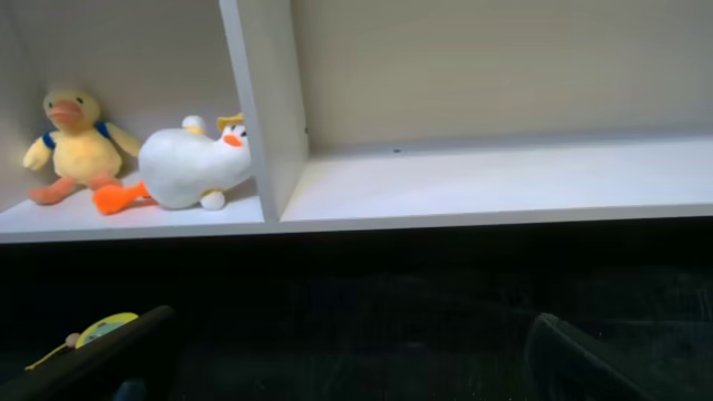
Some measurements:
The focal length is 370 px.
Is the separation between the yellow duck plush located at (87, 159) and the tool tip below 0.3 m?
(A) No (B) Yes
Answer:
A
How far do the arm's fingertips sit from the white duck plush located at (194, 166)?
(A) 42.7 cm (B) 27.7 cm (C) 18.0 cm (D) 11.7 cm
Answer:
B
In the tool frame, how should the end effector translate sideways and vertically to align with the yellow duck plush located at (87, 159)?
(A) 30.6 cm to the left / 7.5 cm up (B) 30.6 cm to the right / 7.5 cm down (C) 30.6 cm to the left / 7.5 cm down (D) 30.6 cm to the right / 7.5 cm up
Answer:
C
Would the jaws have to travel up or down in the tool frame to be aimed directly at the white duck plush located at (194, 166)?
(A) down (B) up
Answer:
A
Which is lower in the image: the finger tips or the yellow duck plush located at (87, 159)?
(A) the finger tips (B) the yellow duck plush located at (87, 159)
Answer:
A
